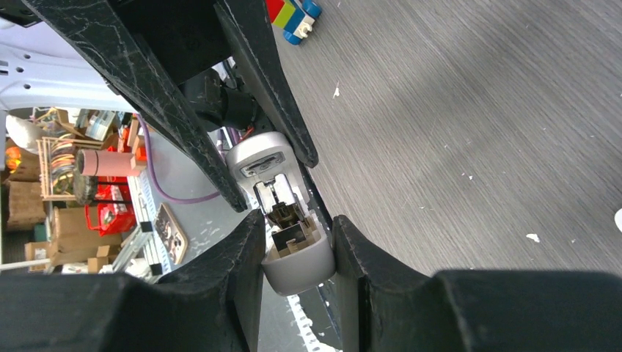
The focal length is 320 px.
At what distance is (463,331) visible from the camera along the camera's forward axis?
3.5 cm

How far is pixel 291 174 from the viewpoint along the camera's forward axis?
0.139 metres

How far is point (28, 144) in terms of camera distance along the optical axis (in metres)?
3.144

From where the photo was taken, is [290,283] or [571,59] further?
[571,59]

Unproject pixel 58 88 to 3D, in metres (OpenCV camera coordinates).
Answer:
(-0.297, -0.109, 0.374)

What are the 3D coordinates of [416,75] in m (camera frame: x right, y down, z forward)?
(0.124, -0.117, 0.356)

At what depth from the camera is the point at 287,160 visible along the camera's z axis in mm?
134

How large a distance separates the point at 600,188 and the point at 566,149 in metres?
0.038

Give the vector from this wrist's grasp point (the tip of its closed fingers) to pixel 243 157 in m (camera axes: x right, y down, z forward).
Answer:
(-0.022, -0.027, -0.023)

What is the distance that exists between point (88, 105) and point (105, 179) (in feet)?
7.640

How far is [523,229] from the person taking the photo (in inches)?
11.31

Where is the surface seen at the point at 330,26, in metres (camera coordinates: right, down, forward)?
(0.032, -0.215, 0.441)

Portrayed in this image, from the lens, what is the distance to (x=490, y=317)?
0.103ft

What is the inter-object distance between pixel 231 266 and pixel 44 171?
12.076 ft

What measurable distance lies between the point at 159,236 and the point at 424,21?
704mm

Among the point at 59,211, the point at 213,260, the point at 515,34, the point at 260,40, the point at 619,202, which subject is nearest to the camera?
the point at 213,260

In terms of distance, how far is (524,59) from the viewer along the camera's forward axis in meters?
0.289

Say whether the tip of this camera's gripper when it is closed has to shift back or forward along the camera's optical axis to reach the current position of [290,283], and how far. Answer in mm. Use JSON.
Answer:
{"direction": "back", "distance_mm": 31}

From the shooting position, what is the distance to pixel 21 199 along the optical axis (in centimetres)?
311.4

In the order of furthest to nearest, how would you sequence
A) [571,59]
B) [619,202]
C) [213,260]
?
1. [571,59]
2. [619,202]
3. [213,260]

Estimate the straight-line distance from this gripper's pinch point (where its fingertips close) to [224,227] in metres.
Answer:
0.479

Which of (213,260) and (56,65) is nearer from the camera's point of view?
(213,260)

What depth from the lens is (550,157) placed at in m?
0.275

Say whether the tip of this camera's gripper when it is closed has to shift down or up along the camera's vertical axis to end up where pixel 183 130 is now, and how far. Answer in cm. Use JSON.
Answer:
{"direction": "up", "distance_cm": 3.6}

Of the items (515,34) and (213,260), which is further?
(515,34)

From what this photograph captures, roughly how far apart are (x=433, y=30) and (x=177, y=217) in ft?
2.051
